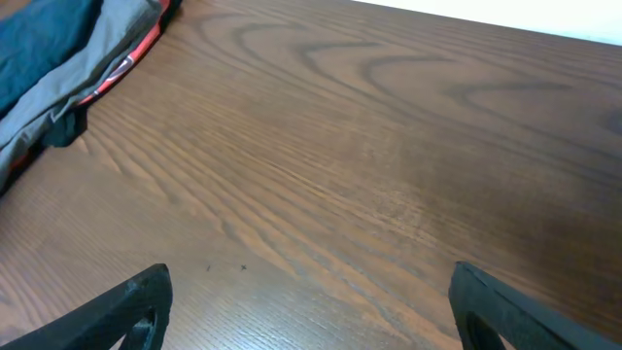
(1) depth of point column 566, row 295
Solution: Around 242 mm.
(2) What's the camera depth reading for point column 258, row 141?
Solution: Around 369 mm.
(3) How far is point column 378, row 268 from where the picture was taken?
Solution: Around 281 mm.
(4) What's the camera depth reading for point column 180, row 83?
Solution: Around 440 mm.
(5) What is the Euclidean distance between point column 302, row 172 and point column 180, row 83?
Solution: Around 237 mm.
